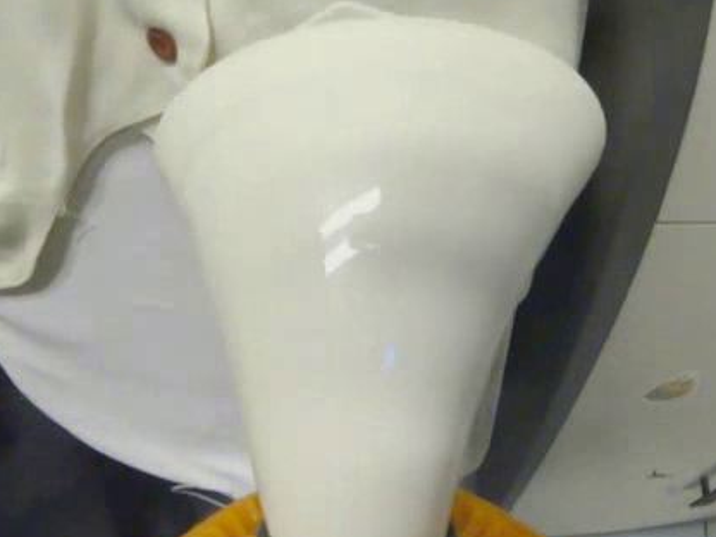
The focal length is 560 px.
The spot at [264, 26] appears at a camera distance of 158 millimeters.
The z-distance from the camera to the spot at [133, 250] is 223 millimeters.
Measured from the camera, the spot at [252, 9] is 156 millimeters away.
In this image, the depth of the spot at [155, 224] is roughly 214 millimeters.
From the lens, the spot at [90, 214] is about 213 millimeters away.
The spot at [124, 133] lies at roughly 187 millimeters from the camera.
The spot at [73, 33] has a depth from the camera of 155 millimeters.
distance from the spot at [73, 33] to the spot at [264, 26] is roughly 68 millimeters
